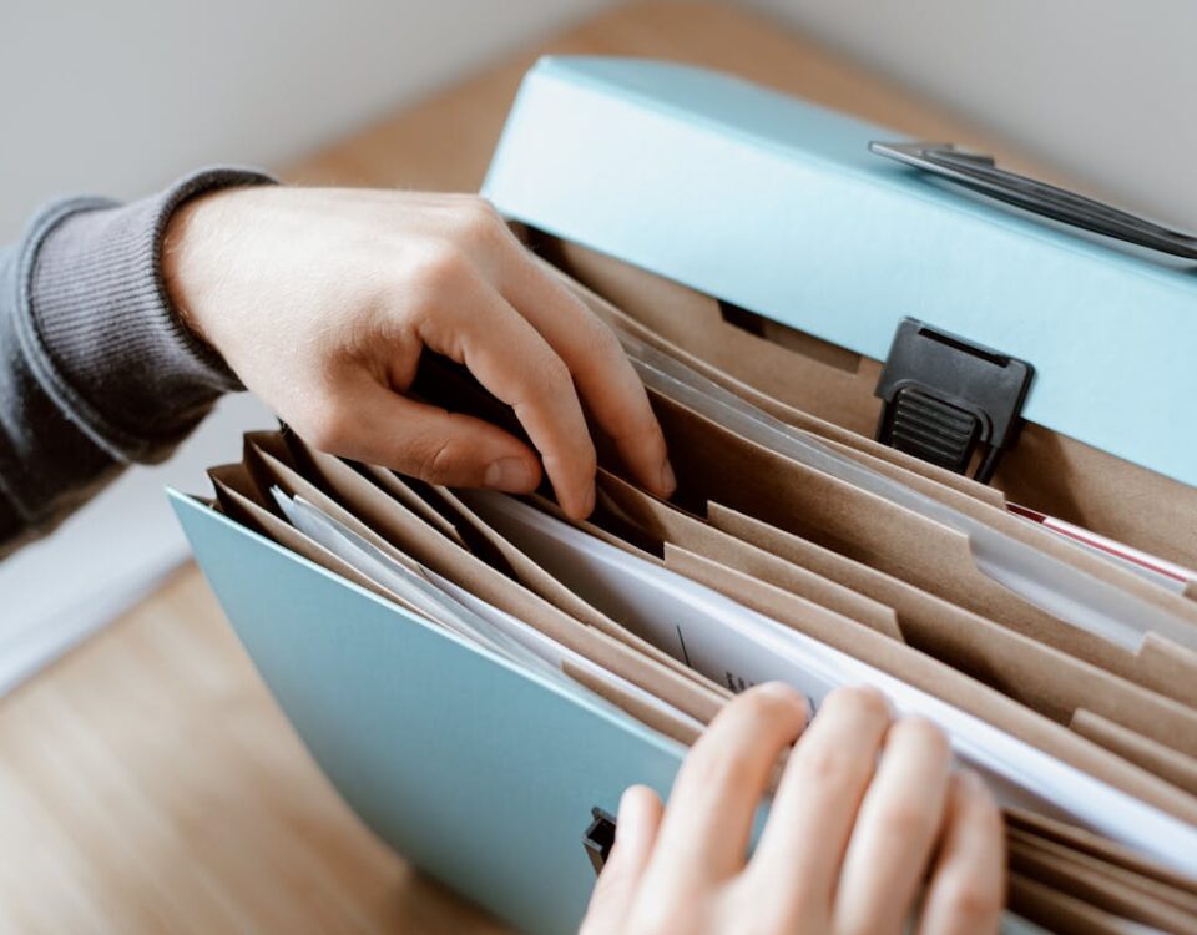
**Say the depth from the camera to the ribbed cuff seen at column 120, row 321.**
678 mm.

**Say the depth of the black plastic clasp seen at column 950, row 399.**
604 mm.

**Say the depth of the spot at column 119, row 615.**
786 mm.

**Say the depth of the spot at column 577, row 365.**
583 mm.

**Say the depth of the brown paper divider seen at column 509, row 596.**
540 mm.

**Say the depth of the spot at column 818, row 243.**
630 mm.

